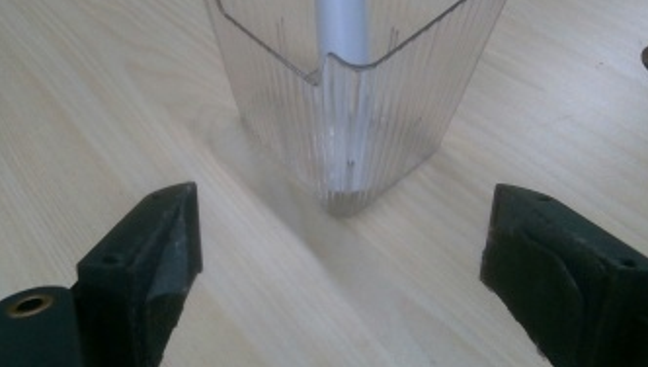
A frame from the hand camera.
the spot at pixel (580, 63) or the spot at pixel (633, 227) in front ... The spot at pixel (633, 227)
3D distance between the spot at pixel (580, 63) and the spot at pixel (82, 102) ... 336 millimeters
the spot at pixel (250, 350) depth (from camera) ... 188 millimeters
